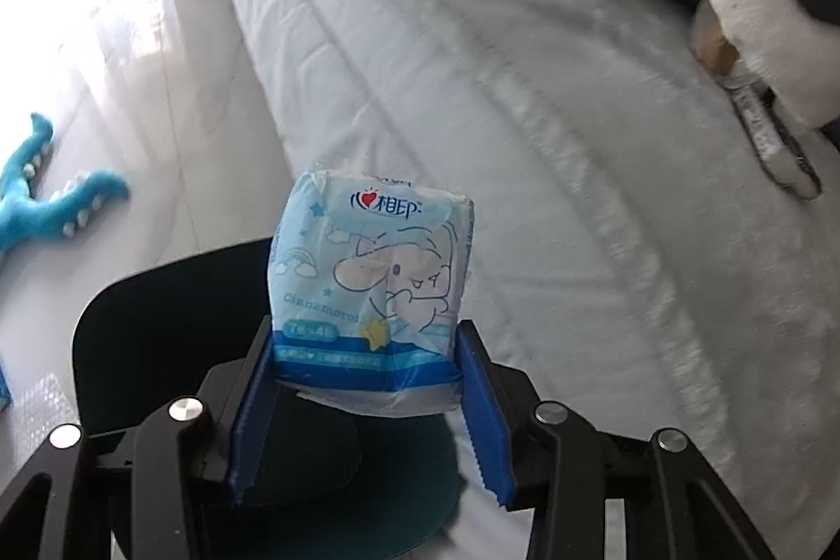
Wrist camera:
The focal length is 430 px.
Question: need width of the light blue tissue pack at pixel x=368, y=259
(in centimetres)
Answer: 5.2 cm

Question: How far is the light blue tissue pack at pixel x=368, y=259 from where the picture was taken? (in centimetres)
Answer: 11.8 cm

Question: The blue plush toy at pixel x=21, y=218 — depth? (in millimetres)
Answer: 491 mm

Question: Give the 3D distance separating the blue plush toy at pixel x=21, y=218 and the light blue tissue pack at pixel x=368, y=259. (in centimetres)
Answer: 63.5 cm

